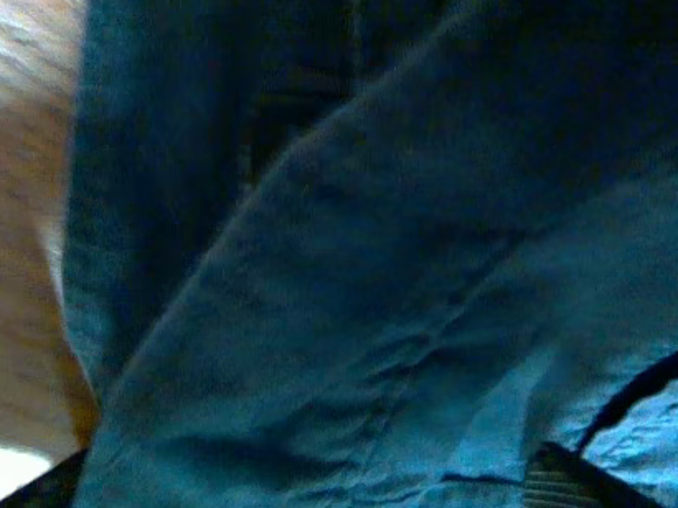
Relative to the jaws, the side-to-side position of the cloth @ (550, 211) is 3.6 cm right.
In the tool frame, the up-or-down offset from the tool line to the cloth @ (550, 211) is 4.7 cm up.
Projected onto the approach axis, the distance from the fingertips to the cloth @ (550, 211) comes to 0.6 cm.
